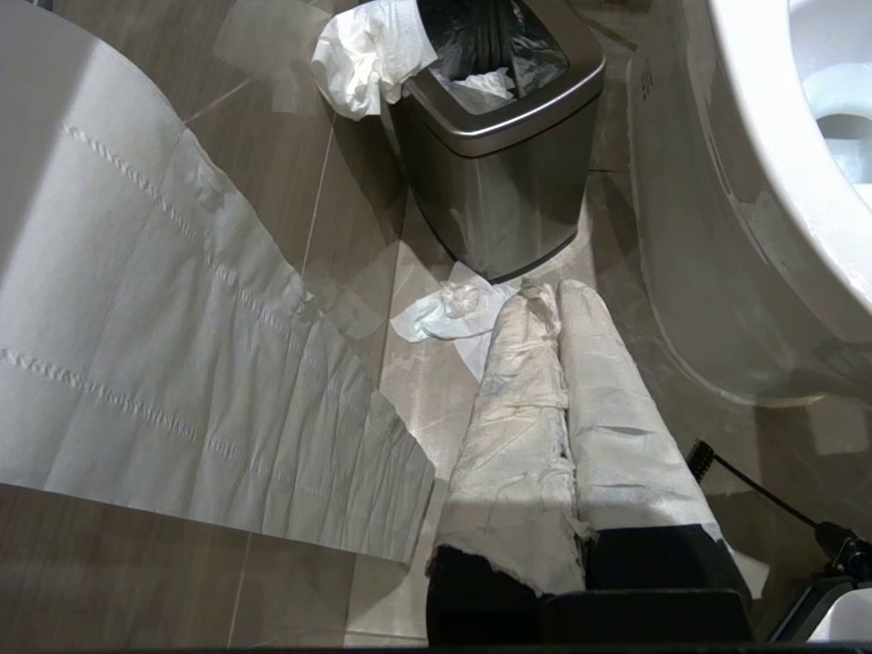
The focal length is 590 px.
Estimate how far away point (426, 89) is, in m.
0.537
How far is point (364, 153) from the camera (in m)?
0.651
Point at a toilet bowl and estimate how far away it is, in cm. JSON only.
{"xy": [855, 125], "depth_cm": 57.8}
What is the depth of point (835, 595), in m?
0.420
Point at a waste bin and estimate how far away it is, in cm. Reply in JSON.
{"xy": [496, 160], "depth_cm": 54.8}
